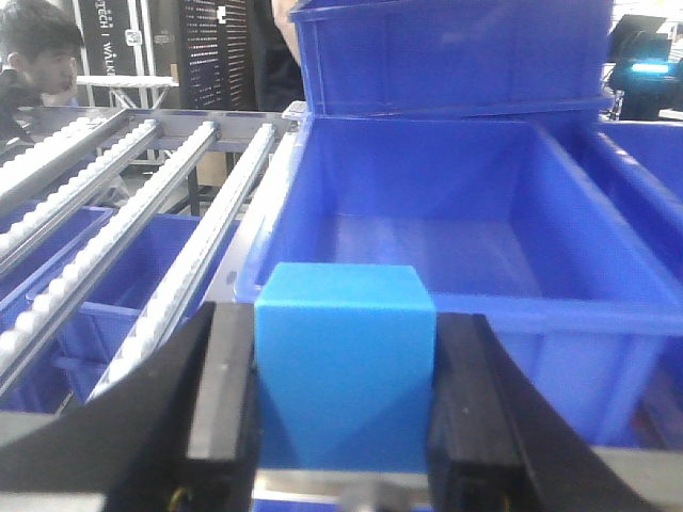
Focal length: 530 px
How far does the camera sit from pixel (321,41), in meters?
Along the camera's viewing axis, pixel (321,41) is 0.77 m out.

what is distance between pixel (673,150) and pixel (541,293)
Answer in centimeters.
The direct distance between pixel (673,150) and pixel (541,293) works out to 32 cm.

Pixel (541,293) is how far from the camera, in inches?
Pixel (541,293) lies at roughly 27 in from the camera.

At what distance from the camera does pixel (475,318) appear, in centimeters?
Along the camera's viewing axis, pixel (475,318) is 11 cm out.

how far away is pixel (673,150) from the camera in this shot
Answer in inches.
The camera is separated from pixel (673,150) by 31 in.

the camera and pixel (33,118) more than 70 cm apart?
yes

